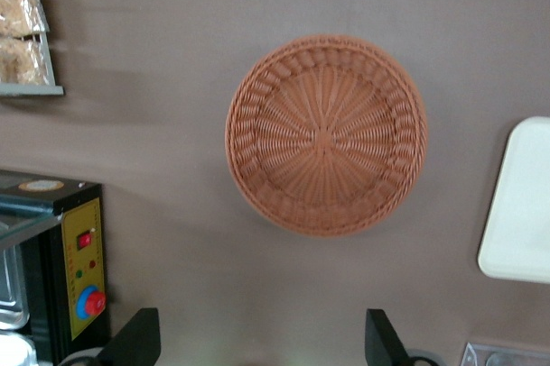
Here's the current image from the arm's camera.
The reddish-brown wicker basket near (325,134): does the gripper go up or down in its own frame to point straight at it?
The gripper should go up.
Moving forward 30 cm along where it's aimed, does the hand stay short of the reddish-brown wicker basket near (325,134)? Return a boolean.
true
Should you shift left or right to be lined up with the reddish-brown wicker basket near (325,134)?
Pretty sure it's right.
